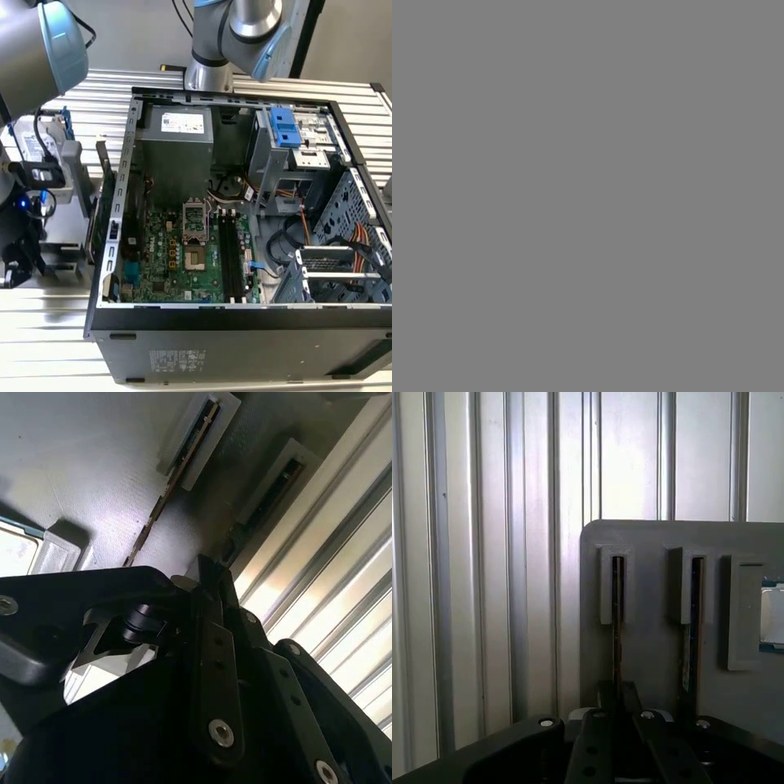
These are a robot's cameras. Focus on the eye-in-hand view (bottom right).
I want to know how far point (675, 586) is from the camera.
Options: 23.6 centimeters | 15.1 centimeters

15.1 centimeters

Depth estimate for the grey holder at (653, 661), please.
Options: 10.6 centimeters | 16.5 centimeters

16.5 centimeters

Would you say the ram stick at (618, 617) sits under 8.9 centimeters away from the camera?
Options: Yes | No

No

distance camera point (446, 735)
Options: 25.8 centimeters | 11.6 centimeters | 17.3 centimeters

17.3 centimeters

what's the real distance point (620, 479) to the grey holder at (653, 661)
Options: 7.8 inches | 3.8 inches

3.8 inches

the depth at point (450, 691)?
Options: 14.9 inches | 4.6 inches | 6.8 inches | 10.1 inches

6.8 inches

